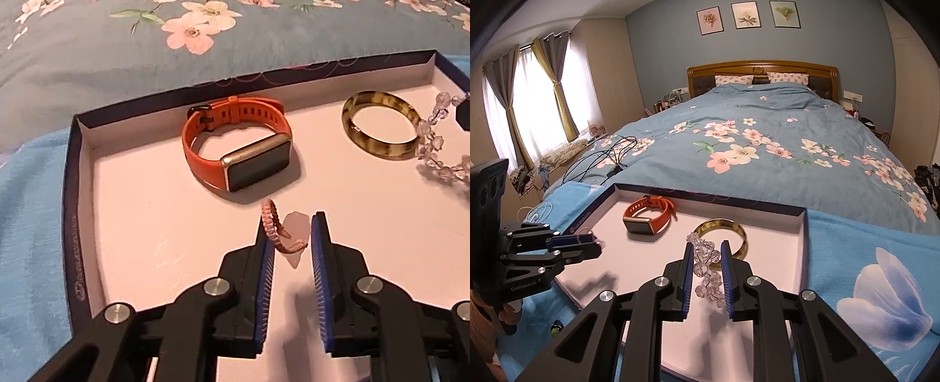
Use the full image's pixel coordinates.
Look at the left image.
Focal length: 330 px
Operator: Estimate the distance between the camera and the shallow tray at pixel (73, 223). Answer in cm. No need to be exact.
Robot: About 15 cm.
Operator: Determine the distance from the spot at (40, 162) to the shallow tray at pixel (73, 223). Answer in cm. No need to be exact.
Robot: About 8 cm.
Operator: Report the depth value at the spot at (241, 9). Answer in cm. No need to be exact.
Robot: About 46 cm.
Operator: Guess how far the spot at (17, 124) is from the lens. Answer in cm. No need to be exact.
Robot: About 32 cm.
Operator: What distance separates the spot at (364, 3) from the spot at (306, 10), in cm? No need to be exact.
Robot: About 17 cm.
